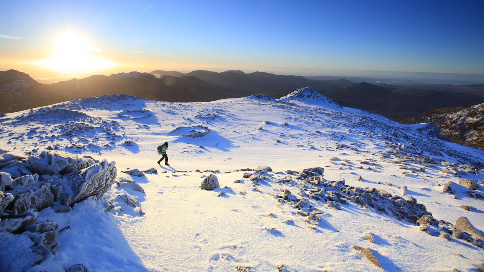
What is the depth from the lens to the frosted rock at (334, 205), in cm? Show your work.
Edge pixels: (326, 203), (341, 207)
Actual size across the line of sight: about 40.9 cm
Size in the image = sqrt((341 - 326)^2 + (207 - 203)^2) = 16 px
Focal length: about 200 px
Depth = focal length * actual size / size in the image = 200 * 40.9 / 16 = 511.2 cm
